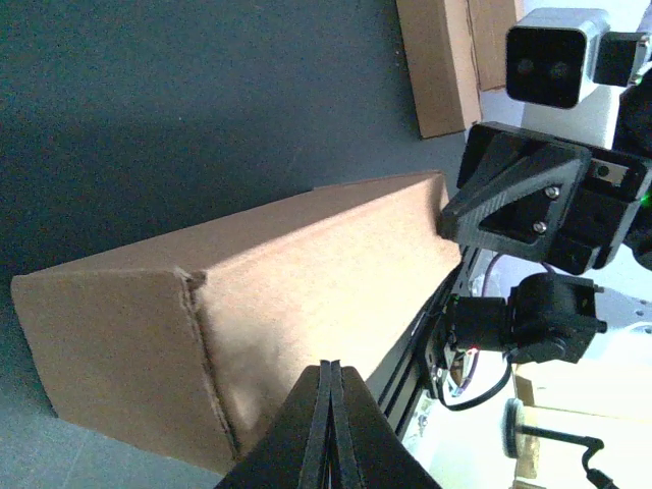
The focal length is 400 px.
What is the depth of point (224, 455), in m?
0.091
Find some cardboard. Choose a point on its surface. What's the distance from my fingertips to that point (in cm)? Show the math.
Where the fingertips would meet: at (329, 385), depth ≈ 9.6 cm
Cardboard: at (173, 341), depth ≈ 8.9 cm
Ahead = object depth - fingertip depth = 8.9 - 9.6 = -0.7 cm
Right of the fingertips ≈ -3.5 cm
Down from the fingertips ≈ -1.2 cm
Distance = sqrt(ahead^2 + right^2 + down^2) = sqrt((-0.7)^2 + (-3.5)^2 + (-1.2)^2) = 3.8 cm
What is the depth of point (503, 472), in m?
0.752
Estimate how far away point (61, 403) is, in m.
0.131
